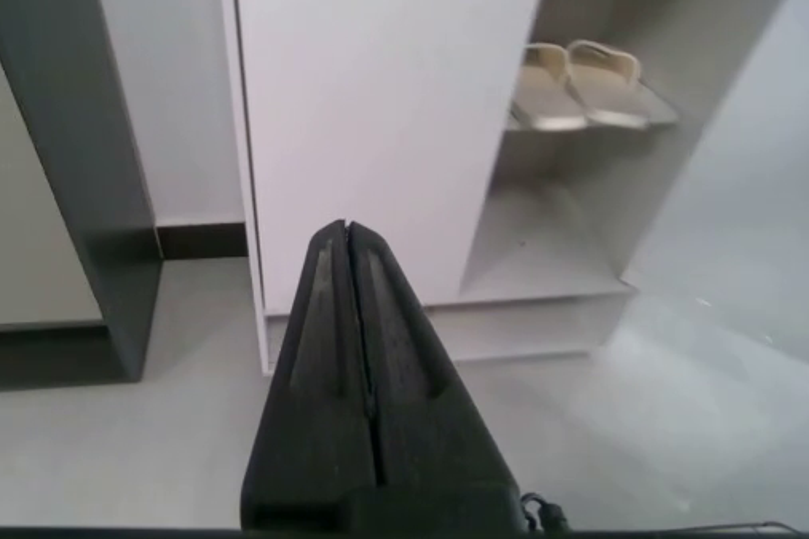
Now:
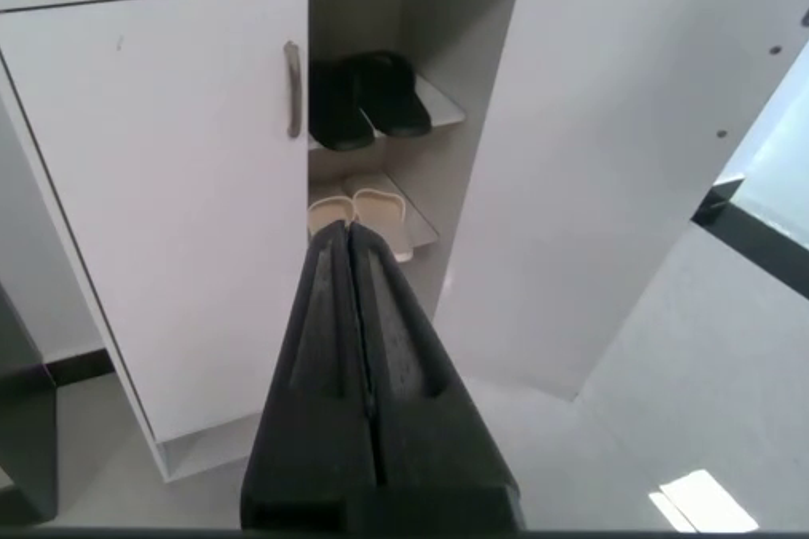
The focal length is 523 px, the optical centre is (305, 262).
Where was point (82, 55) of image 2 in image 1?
out of view
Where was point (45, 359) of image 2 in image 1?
[157, 222]
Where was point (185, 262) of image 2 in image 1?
[376, 25]
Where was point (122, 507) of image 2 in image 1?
[211, 393]
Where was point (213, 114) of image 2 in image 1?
out of view
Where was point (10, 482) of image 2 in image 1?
[98, 316]
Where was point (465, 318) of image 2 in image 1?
[708, 233]
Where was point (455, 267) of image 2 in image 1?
[725, 143]
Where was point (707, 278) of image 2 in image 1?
out of view
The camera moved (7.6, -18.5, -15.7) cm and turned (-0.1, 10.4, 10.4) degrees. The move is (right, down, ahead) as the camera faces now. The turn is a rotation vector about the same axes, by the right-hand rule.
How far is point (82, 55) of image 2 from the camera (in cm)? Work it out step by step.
Match in image 1: out of view, so can't triangulate
Estimated depth ≈ 40.1 cm
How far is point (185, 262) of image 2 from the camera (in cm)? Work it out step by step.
Match in image 1: (376, 25)
Lens distortion: small
With the camera's turn undone = (376, 25) rotated by (0.1, -10.4, -10.4) degrees = (237, 24)
Parallax in y = 24 − 262 = -238 px
Pixels from centre = 24 − 262 = -238 px
Depth = (focal length × move down − pixels from centre × move ahead) / parallax = (523 × (-18.5) − (-238) × (-15.7)) / (-238) = (-9675.5 − 3736.6) / (-238) = -13412.1 / (-238) = 56.4 cm
